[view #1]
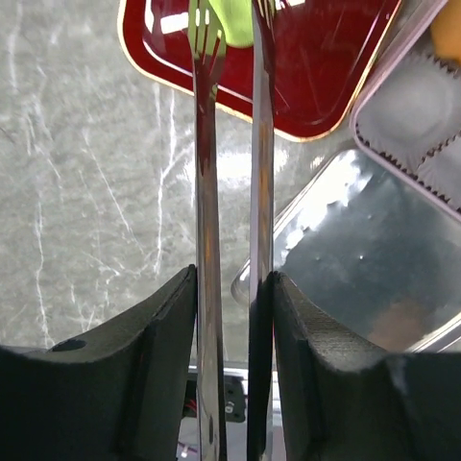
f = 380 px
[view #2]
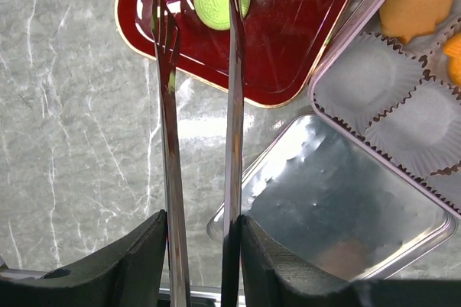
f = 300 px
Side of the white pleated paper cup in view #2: right.
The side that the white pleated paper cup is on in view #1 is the right.
